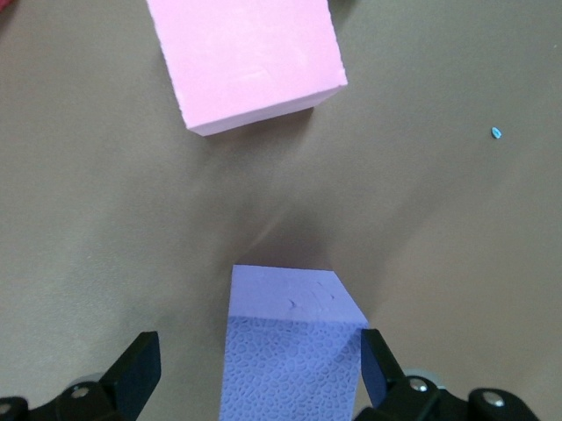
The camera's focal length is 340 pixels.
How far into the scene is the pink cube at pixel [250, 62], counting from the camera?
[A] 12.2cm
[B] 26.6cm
A
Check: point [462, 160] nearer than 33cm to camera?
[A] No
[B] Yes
B
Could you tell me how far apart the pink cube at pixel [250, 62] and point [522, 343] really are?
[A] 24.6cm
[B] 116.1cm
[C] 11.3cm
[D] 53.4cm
A
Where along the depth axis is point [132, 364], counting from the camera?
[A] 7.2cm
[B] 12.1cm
B
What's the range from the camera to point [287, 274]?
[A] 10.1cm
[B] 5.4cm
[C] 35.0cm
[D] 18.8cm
D
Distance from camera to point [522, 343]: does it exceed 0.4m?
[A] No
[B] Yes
A
